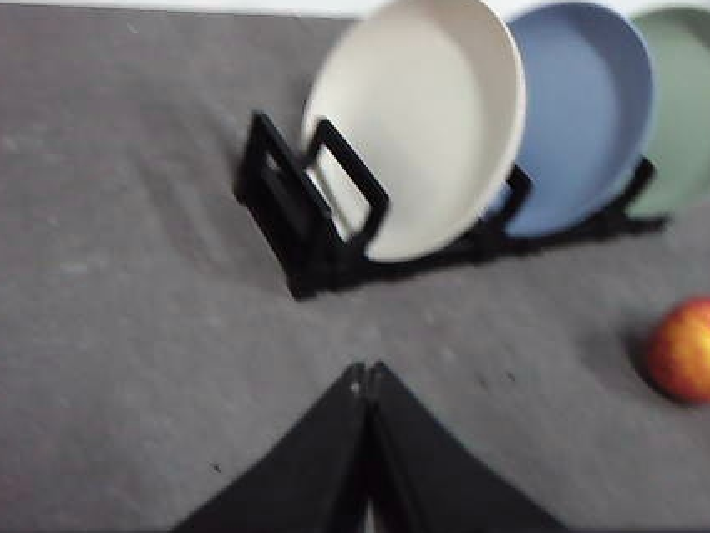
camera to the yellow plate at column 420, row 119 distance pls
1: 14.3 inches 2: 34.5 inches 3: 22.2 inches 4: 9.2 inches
3
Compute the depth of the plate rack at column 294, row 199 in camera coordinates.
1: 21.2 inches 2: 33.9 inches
1
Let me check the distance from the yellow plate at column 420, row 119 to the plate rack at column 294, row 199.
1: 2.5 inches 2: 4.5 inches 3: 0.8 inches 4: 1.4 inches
2
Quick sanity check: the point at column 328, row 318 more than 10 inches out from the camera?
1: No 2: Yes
2
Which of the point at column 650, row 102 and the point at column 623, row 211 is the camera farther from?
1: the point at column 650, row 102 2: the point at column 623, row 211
2
